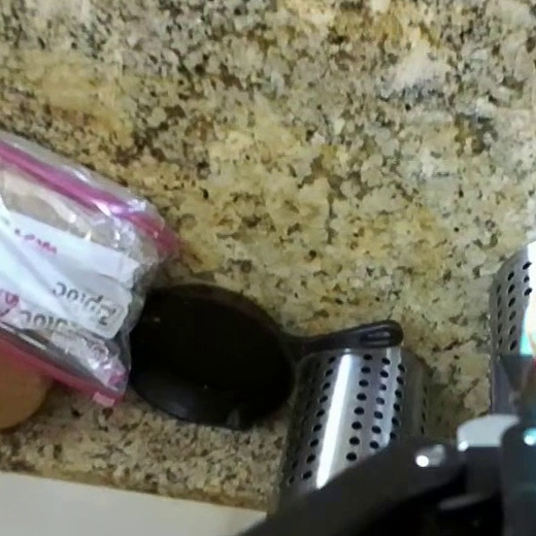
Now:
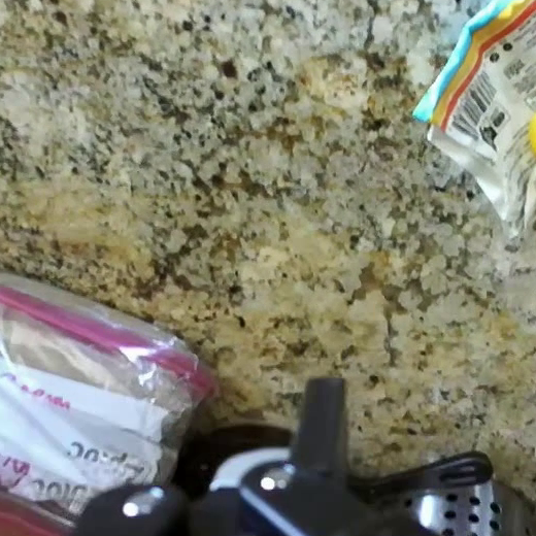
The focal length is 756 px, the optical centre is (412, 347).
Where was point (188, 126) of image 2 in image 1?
[180, 19]
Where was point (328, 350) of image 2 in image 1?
[277, 226]
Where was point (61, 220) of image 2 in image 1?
[55, 87]
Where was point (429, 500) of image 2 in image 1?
[348, 358]
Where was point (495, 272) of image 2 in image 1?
[420, 173]
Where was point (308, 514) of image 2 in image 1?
on the gripper
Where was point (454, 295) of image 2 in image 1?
[386, 188]
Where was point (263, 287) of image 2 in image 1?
[228, 165]
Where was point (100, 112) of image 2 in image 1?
out of view
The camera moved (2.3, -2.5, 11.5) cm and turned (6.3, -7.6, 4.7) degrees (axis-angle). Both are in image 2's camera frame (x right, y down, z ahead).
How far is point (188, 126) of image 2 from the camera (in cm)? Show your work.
In image 1: (180, 19)
Lens distortion: small
Corrected for the turn = (180, 19) rotated by (-6.3, 7.6, -4.7) degrees = (272, 137)
Shift in x = 272 - 188 = 84 px
Pixels from centre = 272 - 412 = -140 px
Depth = (focal length · move right - pixels from centre · move ahead) / shift = (756 · 2.3 - (-140) · 11.5) / 84 = (1738.8 - (-1610)) / 84 = 3348.8 / 84 = 39.9 cm
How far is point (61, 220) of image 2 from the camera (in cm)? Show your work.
In image 1: (55, 87)
Lens distortion: small
Corrected for the turn = (55, 87) rotated by (-6.3, 7.6, -4.7) degrees = (164, 211)
Shift in x = 164 - 61 = 103 px
Pixels from centre = 164 - 412 = -248 px
Depth = (focal length · move right - pixels from centre · move ahead) / shift = (756 · 2.3 - (-248) · 11.5) / 103 = (1738.8 - (-2852)) / 103 = 4590.8 / 103 = 44.6 cm
